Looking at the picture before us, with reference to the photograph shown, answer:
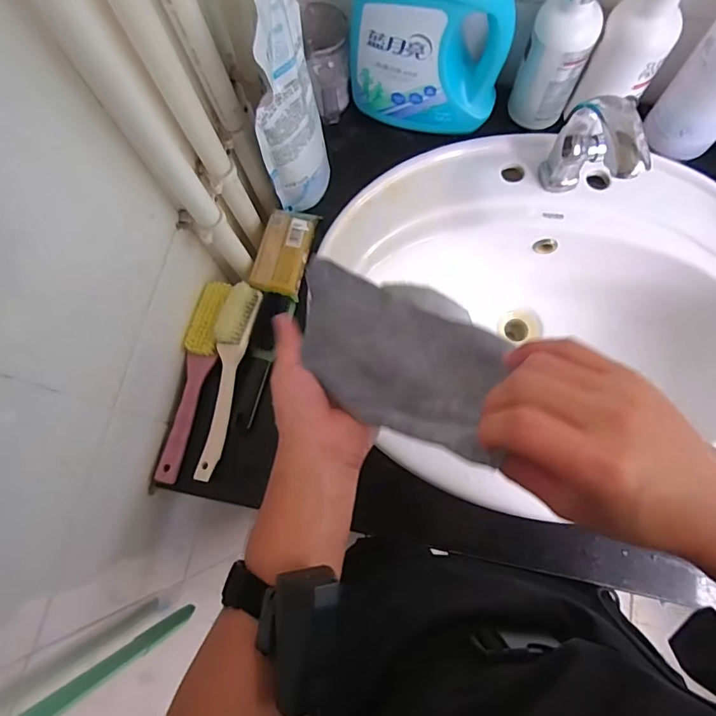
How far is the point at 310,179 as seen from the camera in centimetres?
54.0

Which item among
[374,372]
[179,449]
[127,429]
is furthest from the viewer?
[179,449]

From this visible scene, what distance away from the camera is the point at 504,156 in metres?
0.567

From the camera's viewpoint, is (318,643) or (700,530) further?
(318,643)

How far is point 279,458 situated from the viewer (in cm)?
33.0

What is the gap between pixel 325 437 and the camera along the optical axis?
32.9 centimetres

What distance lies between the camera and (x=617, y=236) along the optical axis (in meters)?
0.579

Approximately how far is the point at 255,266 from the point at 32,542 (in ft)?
1.106

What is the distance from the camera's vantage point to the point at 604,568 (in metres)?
0.465

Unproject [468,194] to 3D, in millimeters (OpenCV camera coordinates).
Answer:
(137, -204, 580)

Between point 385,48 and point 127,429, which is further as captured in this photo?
point 385,48

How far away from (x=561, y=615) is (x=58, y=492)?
389mm

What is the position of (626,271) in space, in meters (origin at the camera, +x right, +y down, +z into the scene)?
(0.338, -0.109, 0.587)

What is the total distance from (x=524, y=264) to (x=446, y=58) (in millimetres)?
271

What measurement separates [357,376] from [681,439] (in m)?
0.204

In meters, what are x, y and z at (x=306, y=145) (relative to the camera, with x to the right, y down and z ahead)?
(-0.055, -0.227, 0.497)

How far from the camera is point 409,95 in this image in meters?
0.554

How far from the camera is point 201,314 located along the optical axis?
521 mm

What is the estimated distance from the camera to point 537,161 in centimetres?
56.8

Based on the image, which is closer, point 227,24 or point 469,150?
point 227,24

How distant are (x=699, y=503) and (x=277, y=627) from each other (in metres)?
0.224

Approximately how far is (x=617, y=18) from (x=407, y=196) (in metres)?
0.267

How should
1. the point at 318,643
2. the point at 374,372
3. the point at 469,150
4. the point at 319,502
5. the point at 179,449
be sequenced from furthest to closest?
the point at 469,150 → the point at 179,449 → the point at 374,372 → the point at 319,502 → the point at 318,643
